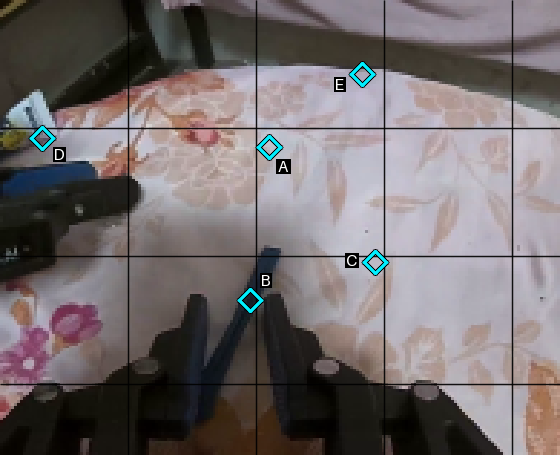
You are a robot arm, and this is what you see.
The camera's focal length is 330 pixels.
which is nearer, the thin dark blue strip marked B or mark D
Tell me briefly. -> the thin dark blue strip marked B
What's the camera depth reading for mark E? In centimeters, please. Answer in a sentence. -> I'd say 19.1 cm.
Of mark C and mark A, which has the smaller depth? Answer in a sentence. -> Mark C is closer.
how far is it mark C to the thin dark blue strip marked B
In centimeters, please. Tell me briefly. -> Best guess: 5.3 cm.
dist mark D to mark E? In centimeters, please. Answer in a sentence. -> It's about 24.8 cm.
